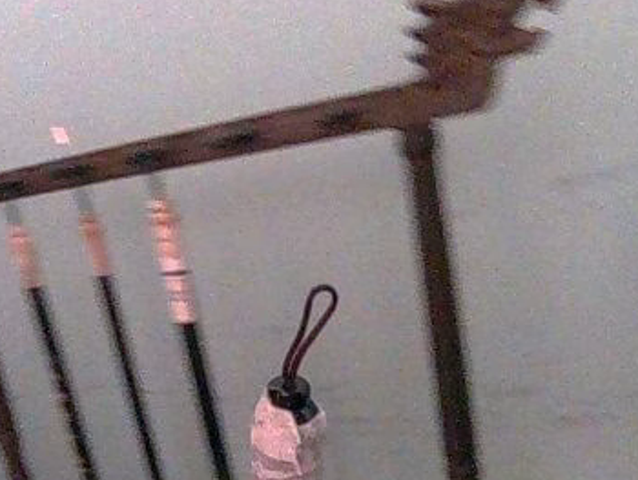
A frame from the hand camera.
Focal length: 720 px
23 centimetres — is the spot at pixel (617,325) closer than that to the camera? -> No.
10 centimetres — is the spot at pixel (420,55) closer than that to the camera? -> No.
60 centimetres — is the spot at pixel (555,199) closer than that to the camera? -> Yes.
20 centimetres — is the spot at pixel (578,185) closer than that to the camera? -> No.
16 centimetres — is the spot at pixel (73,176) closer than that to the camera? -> No.
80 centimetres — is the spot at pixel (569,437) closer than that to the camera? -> Yes.
